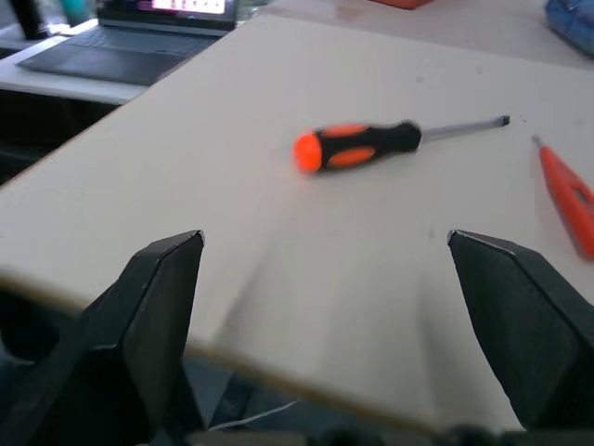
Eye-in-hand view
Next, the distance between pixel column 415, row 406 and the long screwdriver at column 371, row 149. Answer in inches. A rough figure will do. 6
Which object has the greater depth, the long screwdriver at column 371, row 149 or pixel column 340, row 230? long screwdriver at column 371, row 149
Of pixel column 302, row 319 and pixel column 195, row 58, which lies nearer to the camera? pixel column 302, row 319
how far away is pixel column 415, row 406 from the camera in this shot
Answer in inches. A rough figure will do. 5
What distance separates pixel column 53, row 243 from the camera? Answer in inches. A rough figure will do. 7
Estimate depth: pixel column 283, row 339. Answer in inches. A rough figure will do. 6
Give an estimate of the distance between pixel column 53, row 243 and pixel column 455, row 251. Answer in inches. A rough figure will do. 7
